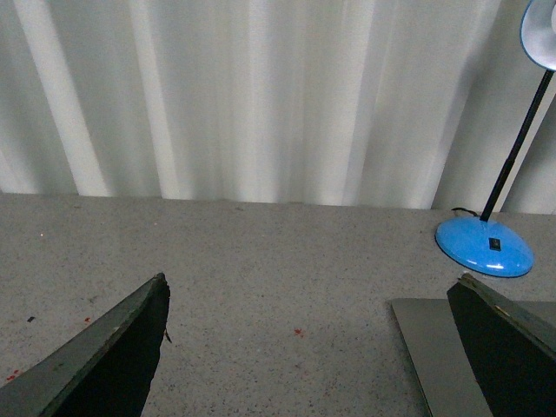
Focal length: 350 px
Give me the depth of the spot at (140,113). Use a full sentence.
The distance between the lens and the spot at (140,113) is 0.585 m.
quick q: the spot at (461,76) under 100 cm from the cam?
Yes.
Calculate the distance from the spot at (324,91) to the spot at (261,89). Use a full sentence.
The vector from the spot at (324,91) to the spot at (261,89) has a length of 0.099 m.
